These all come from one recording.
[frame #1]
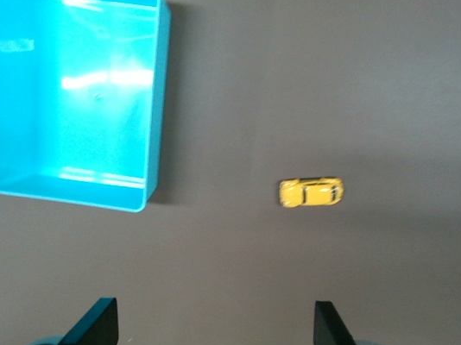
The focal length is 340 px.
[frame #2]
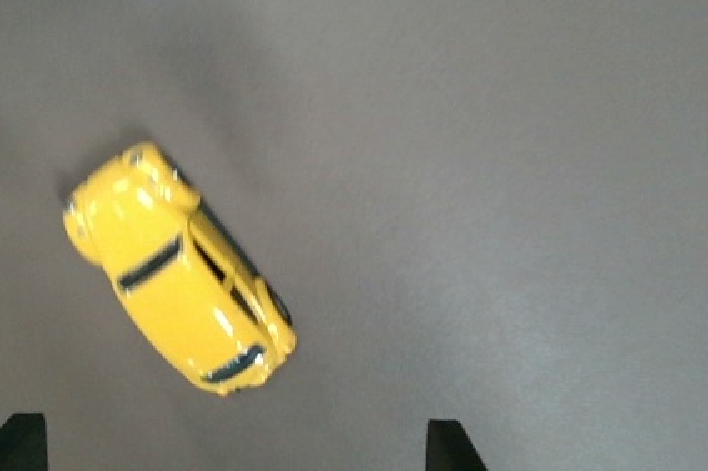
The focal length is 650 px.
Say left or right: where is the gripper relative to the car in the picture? right
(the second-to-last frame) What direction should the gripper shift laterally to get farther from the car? left
